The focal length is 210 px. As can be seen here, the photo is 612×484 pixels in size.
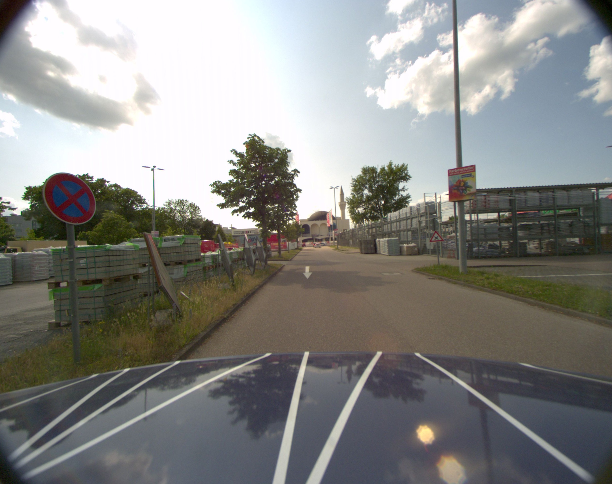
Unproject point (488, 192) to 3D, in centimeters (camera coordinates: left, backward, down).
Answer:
(-1214, -1440, -349)

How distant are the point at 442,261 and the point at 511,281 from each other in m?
8.14

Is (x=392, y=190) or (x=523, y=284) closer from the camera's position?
(x=523, y=284)

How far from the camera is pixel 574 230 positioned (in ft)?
47.1

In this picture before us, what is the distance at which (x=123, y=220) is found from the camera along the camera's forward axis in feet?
74.5

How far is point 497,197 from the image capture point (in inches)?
569

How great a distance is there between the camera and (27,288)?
11.6 m

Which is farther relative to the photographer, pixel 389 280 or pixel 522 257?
pixel 522 257

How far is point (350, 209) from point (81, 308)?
6249 centimetres

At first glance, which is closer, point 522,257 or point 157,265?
point 157,265

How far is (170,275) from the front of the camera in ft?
22.3

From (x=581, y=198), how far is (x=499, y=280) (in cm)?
1495

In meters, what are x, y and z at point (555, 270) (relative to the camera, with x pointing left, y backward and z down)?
(-10.86, -9.40, 1.15)

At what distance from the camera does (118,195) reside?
6386 centimetres

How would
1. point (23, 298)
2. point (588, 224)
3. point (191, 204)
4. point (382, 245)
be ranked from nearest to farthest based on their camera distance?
point (23, 298) < point (588, 224) < point (382, 245) < point (191, 204)

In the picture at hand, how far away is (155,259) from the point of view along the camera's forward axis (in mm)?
6957

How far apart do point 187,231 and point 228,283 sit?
70771 mm

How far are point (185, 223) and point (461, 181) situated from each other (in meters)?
80.6

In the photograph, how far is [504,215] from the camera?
46.7 ft

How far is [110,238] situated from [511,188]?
35.1 m

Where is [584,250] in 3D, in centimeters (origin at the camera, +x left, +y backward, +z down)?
(-1913, -1486, 42)

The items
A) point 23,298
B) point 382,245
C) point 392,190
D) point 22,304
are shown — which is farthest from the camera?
point 392,190

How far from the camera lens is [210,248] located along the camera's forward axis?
1173 inches
